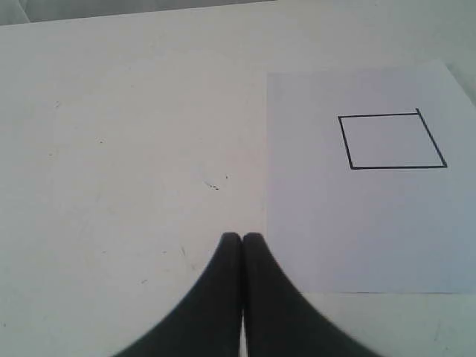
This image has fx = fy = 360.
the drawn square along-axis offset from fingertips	237 mm.
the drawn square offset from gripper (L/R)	Right: 153 mm.
